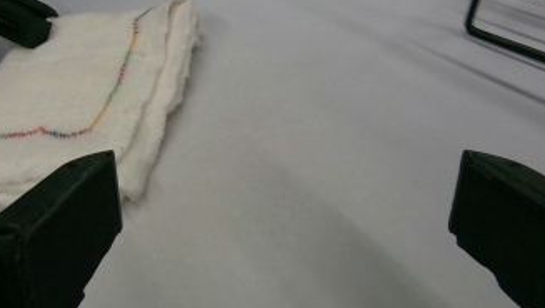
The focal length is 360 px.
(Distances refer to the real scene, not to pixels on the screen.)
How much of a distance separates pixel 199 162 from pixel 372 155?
0.278 ft

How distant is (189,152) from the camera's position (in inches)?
7.36

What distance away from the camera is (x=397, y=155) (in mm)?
171

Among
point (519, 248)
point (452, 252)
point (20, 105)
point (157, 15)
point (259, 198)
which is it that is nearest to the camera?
point (519, 248)

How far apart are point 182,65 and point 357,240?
0.440 feet

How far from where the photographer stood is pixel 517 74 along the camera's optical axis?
187mm

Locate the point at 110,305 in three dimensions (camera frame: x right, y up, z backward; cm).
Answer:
(-6.7, -6.3, -14.8)

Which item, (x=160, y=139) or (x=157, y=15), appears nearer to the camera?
(x=160, y=139)

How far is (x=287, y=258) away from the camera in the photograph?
5.93 inches

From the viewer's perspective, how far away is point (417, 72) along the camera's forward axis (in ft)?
0.644

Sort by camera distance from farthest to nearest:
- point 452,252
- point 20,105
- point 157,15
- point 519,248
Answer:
point 157,15 → point 20,105 → point 452,252 → point 519,248

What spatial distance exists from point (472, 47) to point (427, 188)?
0.094 meters

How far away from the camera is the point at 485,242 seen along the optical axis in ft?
0.282

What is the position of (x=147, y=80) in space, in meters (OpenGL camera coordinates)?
(-0.072, 0.042, -0.201)

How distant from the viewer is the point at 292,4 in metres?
0.245

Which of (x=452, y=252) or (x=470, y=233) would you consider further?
(x=452, y=252)

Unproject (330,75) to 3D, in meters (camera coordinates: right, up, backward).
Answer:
(0.032, 0.044, -0.204)

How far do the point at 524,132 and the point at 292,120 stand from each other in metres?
0.105

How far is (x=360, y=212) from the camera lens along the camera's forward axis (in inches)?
6.21

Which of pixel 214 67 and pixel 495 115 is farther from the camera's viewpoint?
pixel 214 67

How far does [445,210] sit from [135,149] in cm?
14.6

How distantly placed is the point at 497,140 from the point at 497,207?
10.3 centimetres

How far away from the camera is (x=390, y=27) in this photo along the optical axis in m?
0.219
